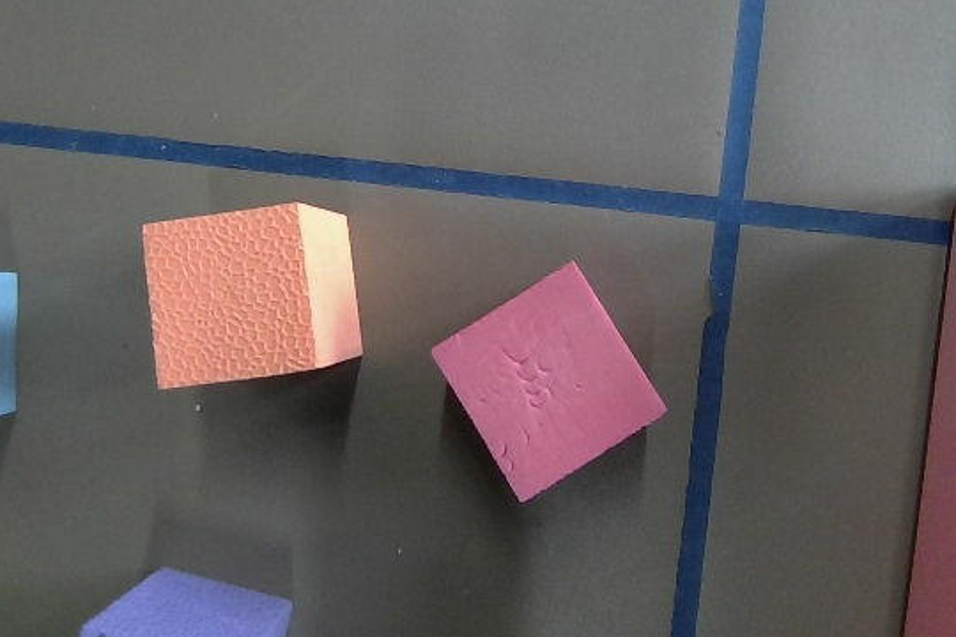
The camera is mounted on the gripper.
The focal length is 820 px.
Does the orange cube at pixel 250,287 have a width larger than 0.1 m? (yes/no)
No

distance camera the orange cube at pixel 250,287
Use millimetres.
291 mm

